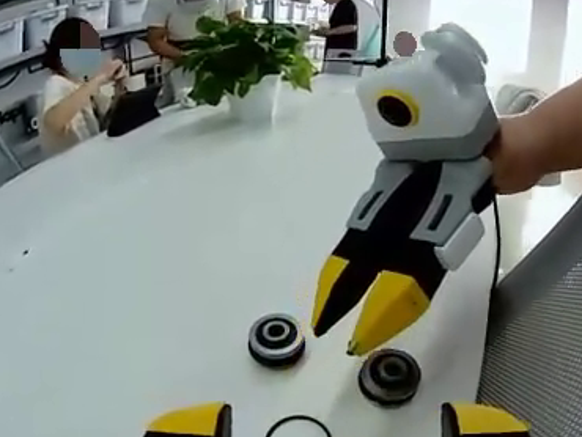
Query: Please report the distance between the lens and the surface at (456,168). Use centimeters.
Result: ~17.7 centimeters
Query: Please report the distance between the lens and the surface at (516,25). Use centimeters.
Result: ~349.4 centimeters
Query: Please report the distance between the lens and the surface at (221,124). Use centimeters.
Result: ~87.6 centimeters
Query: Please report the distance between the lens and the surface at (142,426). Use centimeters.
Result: ~18.8 centimeters
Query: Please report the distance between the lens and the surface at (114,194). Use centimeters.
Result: ~53.8 centimeters
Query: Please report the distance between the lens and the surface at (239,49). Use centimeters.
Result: ~73.2 centimeters
